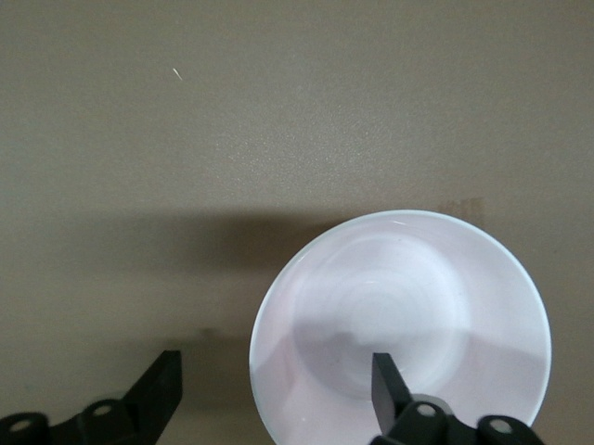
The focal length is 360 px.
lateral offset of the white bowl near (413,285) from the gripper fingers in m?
Measured left/right from the fingertips, the white bowl near (413,285) sits 0.068 metres right.
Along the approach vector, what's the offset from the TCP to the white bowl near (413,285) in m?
Ignoring sideways offset, the white bowl near (413,285) is ahead of the fingertips along the gripper's pointing direction by 0.021 metres.
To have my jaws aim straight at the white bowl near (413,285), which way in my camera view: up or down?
In the wrist camera image, pointing straight at the white bowl near (413,285) requires the gripper to move up.
